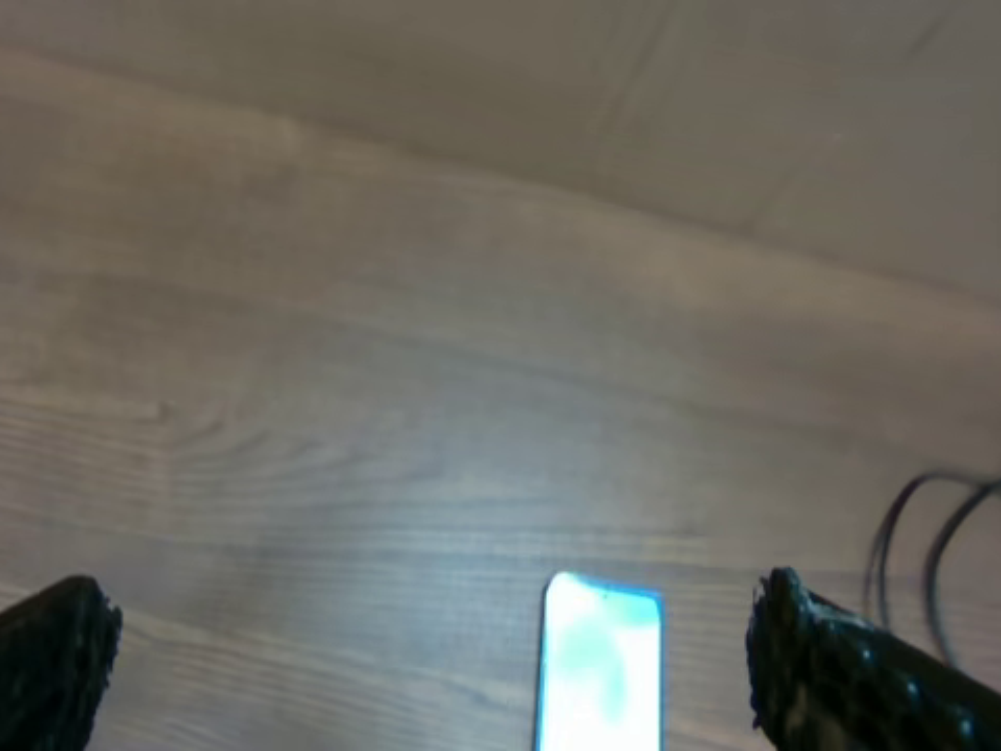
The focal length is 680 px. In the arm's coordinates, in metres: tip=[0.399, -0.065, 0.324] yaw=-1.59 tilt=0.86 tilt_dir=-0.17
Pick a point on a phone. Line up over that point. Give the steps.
Phone: pixel (599, 685)
Where the gripper would land: (340, 642)
Gap right in the image ≈ 0.155 m
Gap up in the image ≈ -0.022 m
Image right, in the arm's axes = (cos(yaw), sin(yaw)) = (cos(-1.59), sin(-1.59)) = (-0.019, -1.000)
Image up, in the arm's axes = (-sin(yaw), cos(yaw)) = (1.000, -0.019)
Move = gap right × image right + gap up × image up = 0.155 × (-0.019, -1.000) + (-0.022) × (1.000, -0.019) = (-0.025, -0.155) m
Target = tip + move = (0.399, -0.065) + (-0.025, -0.155) = (0.374, -0.220) m
Distance to move = √((-0.025)² + (-0.155)²) = 0.157 m
Already lined up (within 0.02 m)? 0.157 ≥ 0.02, so no
